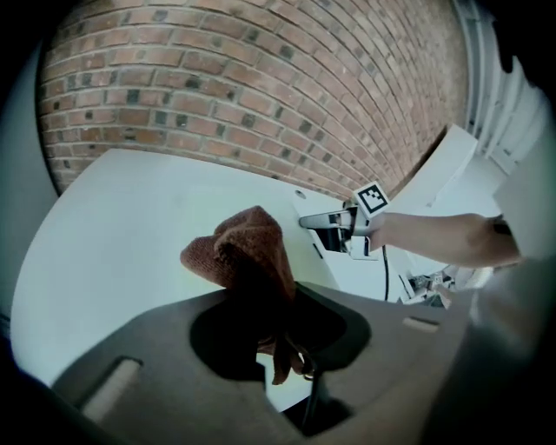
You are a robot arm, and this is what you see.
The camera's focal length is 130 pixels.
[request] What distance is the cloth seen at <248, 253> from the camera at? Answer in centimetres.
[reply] Maybe 6.4 cm.
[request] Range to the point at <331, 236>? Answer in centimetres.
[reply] The depth is 29.8 cm.
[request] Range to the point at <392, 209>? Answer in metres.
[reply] About 0.964 m from the camera.
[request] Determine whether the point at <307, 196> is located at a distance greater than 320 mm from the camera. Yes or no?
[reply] Yes
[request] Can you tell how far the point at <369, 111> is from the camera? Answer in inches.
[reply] Maybe 15.4 in.
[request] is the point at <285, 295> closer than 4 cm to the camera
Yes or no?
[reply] No
